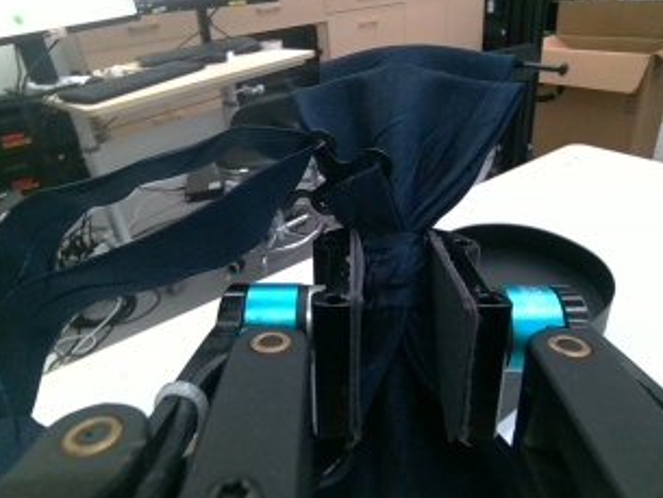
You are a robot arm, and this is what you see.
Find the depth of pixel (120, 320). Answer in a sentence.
From where the picture was taken, pixel (120, 320) is about 1.56 metres away.
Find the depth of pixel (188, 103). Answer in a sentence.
From where the picture was taken, pixel (188, 103) is about 1.87 metres away.
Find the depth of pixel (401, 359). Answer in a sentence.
From where the picture was taken, pixel (401, 359) is about 0.09 metres away.
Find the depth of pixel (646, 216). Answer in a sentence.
From where the picture was taken, pixel (646, 216) is about 0.48 metres away.
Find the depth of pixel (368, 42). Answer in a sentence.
From where the picture was taken, pixel (368, 42) is about 2.95 metres away.
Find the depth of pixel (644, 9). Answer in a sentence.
From where the picture was taken, pixel (644, 9) is about 1.81 metres away.
